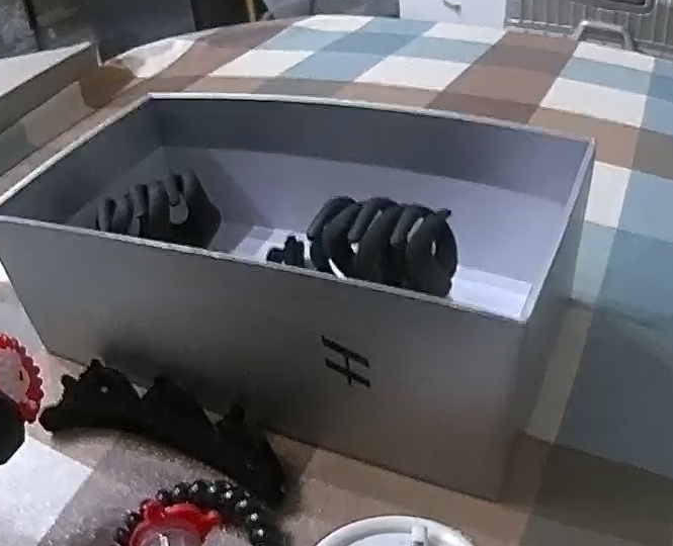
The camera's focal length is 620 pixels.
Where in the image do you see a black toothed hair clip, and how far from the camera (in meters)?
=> (179, 420), 0.179 m
